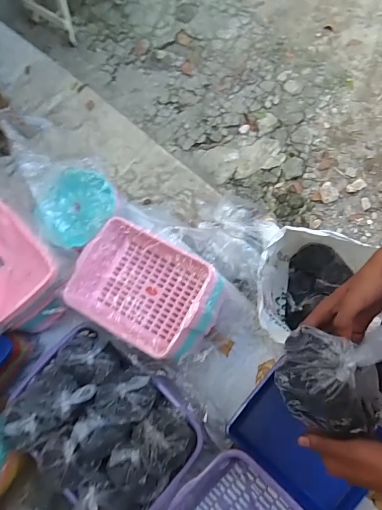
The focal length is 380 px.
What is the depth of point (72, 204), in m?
1.021
